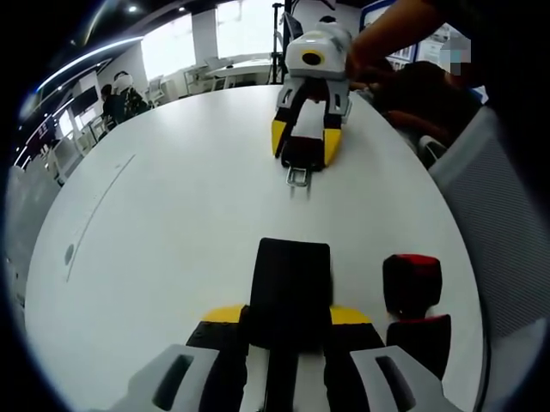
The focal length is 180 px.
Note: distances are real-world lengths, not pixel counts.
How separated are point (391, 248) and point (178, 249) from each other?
0.205 m

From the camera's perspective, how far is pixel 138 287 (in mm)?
126

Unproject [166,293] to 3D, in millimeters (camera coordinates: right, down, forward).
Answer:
(-102, 66, 126)

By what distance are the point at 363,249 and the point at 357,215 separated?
0.039m

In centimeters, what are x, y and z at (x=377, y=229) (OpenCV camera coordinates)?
(9.6, 1.1, 16.4)

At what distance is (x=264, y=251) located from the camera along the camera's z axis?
113mm

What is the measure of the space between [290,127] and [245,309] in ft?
0.722

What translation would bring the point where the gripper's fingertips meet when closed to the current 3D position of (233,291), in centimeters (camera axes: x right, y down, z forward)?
(-4.2, -0.1, 1.6)

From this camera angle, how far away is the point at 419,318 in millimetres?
88

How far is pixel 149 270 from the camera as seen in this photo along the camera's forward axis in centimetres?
13.8

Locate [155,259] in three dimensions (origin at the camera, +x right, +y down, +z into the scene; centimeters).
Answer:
(-12.4, 4.0, 14.5)

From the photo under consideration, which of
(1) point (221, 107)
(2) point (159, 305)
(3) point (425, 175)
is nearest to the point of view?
(2) point (159, 305)

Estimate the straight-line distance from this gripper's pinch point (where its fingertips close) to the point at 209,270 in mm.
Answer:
72

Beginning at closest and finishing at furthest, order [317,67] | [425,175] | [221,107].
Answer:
1. [317,67]
2. [425,175]
3. [221,107]

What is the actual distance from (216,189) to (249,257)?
95mm

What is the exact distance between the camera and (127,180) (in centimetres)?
22.3

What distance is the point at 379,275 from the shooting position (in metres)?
0.137

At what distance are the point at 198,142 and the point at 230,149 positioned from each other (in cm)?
7.8

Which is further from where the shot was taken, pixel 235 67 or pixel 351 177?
pixel 235 67

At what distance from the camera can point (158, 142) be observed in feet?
0.961

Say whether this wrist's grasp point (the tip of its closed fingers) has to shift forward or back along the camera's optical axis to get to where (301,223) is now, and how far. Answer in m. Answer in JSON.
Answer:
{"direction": "forward", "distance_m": 0.054}

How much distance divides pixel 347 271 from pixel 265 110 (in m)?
0.359

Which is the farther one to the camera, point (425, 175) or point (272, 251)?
point (425, 175)

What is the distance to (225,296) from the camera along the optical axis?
12.9 cm

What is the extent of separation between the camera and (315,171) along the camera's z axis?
21.3 centimetres

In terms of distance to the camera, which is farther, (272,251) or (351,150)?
(351,150)

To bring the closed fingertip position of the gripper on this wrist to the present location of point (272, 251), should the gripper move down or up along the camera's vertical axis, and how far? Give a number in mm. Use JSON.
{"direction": "up", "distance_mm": 38}
